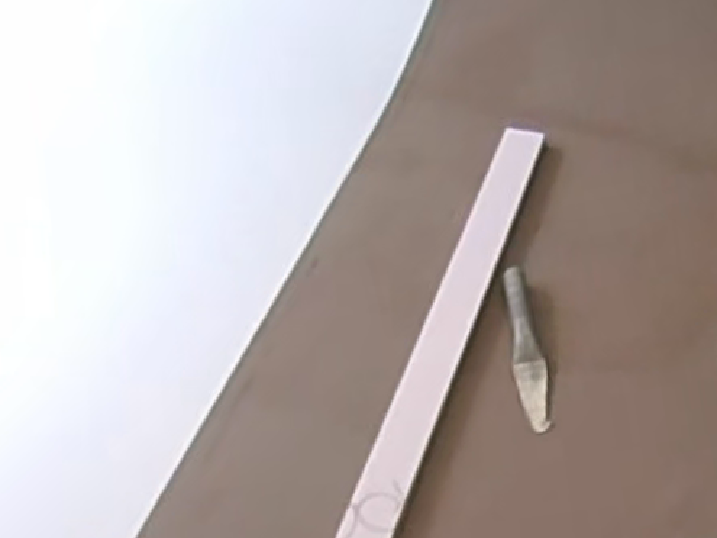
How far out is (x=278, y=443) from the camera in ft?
3.638

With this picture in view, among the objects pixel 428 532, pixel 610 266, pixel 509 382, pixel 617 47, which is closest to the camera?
pixel 428 532

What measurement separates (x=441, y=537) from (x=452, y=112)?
62.1 centimetres

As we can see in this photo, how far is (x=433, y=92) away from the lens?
54.75 inches

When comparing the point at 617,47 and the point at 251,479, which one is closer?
the point at 251,479

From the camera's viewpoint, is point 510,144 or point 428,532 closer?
point 428,532

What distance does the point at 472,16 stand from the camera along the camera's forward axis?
1469 mm

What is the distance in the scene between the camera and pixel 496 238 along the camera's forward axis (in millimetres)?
1243

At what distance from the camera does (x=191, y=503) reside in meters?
1.068

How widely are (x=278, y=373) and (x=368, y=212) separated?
250mm

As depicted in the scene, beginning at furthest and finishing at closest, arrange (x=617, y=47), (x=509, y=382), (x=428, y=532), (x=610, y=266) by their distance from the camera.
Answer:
(x=617, y=47), (x=610, y=266), (x=509, y=382), (x=428, y=532)

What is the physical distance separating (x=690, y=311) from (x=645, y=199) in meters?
0.245

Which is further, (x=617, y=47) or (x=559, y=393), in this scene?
(x=617, y=47)

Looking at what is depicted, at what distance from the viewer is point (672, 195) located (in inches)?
52.55

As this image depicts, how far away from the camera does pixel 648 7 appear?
1588mm

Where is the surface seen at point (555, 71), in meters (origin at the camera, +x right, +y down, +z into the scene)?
(0.297, -0.295, 1.540)

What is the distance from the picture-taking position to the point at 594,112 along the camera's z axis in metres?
1.535

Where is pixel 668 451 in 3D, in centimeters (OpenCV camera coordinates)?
(31.8, 18.7, 101.4)

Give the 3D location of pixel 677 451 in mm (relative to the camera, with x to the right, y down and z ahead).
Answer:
(328, 187, 1013)

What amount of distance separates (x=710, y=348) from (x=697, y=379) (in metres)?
0.044

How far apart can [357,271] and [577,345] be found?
10.88 inches

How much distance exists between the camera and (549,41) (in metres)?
1.545

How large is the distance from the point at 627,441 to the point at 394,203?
43.3 cm
